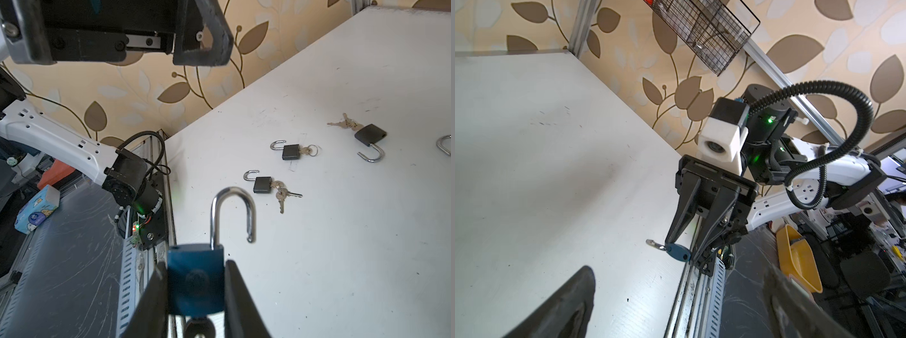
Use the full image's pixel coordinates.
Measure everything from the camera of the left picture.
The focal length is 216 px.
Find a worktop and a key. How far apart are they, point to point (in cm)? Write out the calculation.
Worktop: at (381, 246), depth ≈ 26.8 cm
Key: at (198, 332), depth ≈ 8.8 cm
Gap in the image plane ≈ 23.2 cm
Depth gap = 26.8 - 8.8 = 18.0 cm
Total distance = sqrt(gap in the image plane^2 + depth gap^2) = sqrt(23.2^2 + 18.0^2) = 29.4 cm
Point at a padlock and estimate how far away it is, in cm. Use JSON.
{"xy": [195, 279], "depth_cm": 8.9}
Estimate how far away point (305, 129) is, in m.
0.448
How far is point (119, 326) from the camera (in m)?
0.370
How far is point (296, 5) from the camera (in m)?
0.648
